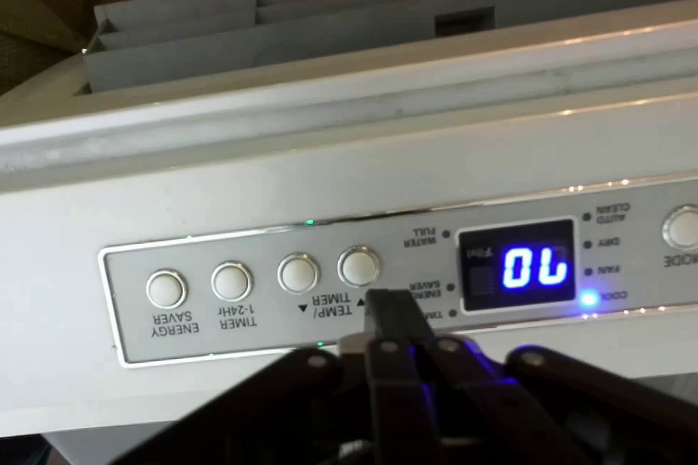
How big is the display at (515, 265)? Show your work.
Actual size ≈ 4.0 cm
Edge pixels: (460, 271), (573, 259)
Size in the image = √((573 - 460)² + (271 - 259)²) = 114 px
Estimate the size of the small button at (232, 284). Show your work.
Actual size ≈ 1.5 cm
Edge pixels: (232, 261), (232, 301)
Size in the image = 301 - 261 = 40 px
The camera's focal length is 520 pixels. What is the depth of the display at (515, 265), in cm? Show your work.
Distance = focal length × actual size / size in the image = 520 × 4.0 / 114 = 18.2 cm
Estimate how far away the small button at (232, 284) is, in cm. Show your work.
Distance = focal length × actual size / size in the image = 520 × 1.5 / 40 = 19.5 cm
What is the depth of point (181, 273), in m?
0.20
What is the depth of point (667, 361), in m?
0.19
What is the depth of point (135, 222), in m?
0.20
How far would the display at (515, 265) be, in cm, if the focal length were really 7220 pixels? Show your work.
Distance = focal length × actual size / size in the image = 7220 × 4.0 / 114 = 253.3 cm
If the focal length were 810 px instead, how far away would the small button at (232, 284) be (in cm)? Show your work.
Distance = focal length × actual size / size in the image = 810 × 1.5 / 40 = 30.4 cm
